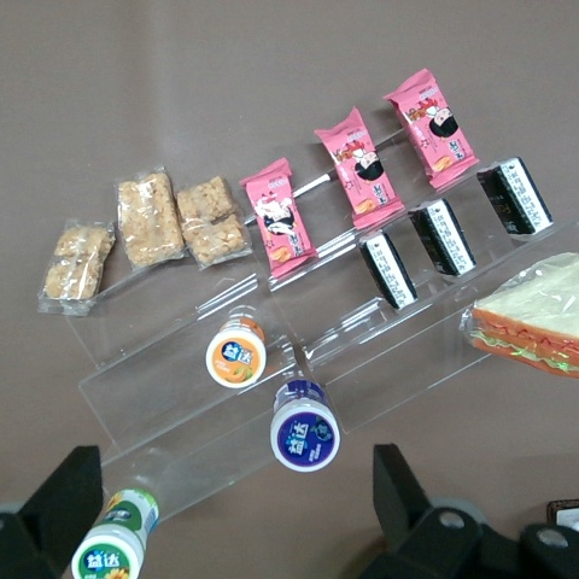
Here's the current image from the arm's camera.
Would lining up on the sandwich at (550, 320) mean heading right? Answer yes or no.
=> Yes
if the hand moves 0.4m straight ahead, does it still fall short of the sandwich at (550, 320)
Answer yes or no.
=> No
